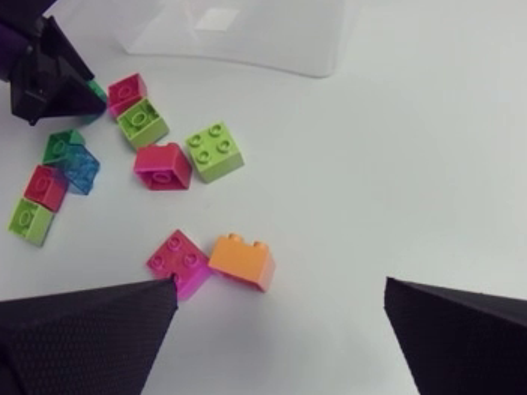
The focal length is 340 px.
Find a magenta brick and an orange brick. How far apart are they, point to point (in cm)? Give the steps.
Magenta brick: pixel (176, 259), depth ≈ 20.2 cm
Orange brick: pixel (242, 259), depth ≈ 18.5 cm
Difference across the image ≈ 4.4 cm
Depth difference = 20.2 - 18.5 = 1.7 cm
Distance = √(difference across the image² + depth difference²) = √(4.4² + 1.7²) = 4.7 cm
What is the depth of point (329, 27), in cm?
30.4
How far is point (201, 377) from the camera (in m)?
0.19
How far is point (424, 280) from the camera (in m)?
0.20
